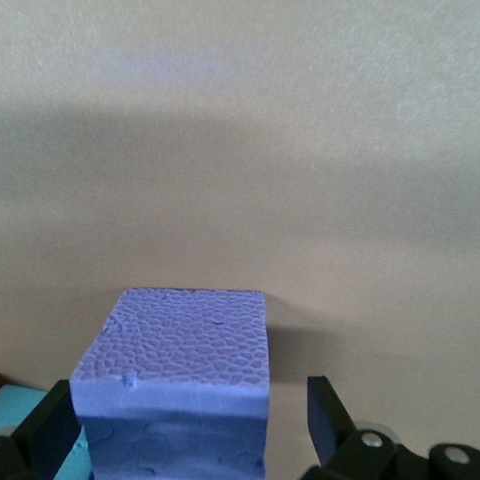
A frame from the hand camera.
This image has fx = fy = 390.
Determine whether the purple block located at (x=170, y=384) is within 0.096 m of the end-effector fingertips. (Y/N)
Y
